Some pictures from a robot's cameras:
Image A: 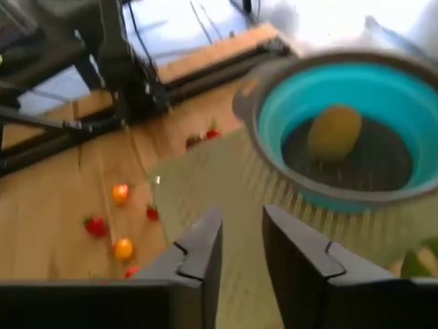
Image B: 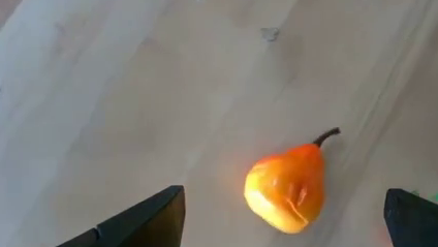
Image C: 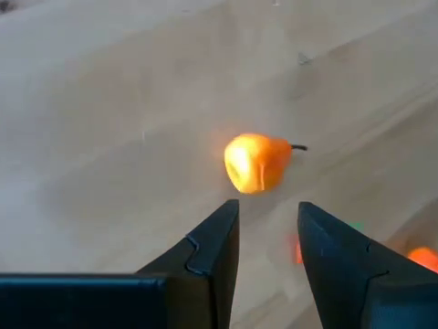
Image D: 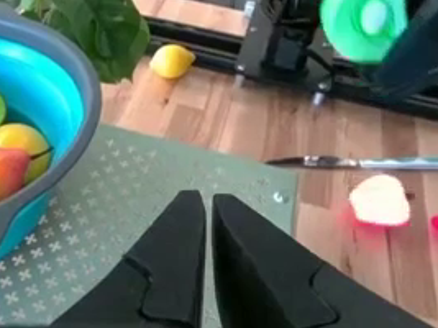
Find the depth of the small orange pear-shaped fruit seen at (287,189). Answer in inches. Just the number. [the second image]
4.6

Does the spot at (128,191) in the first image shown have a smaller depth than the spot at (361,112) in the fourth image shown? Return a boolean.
true

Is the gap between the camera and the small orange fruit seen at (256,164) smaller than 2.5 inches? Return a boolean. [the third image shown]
false

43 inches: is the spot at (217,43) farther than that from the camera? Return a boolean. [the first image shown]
false

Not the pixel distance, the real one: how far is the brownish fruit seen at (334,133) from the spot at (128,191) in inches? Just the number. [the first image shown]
15.4

